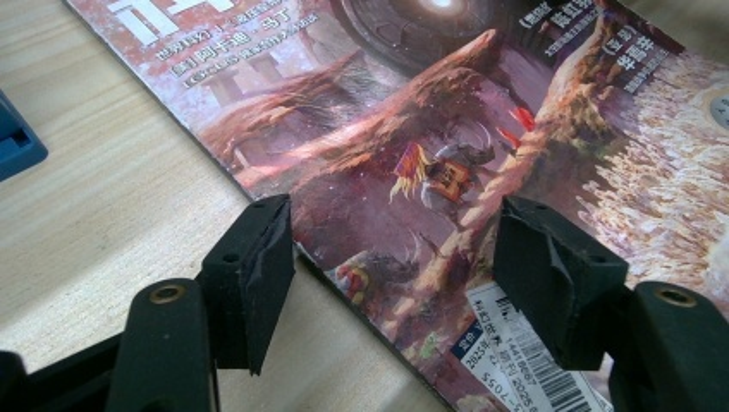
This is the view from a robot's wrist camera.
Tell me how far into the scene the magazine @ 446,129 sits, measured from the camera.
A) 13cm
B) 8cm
A)

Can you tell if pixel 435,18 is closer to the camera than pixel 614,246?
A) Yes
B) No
B)

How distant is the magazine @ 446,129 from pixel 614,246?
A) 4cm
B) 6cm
B)

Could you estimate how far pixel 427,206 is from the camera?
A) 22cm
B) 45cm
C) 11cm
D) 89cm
C)

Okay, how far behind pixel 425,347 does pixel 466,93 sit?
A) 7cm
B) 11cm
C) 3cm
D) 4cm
D)

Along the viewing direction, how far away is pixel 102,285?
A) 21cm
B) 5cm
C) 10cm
C)

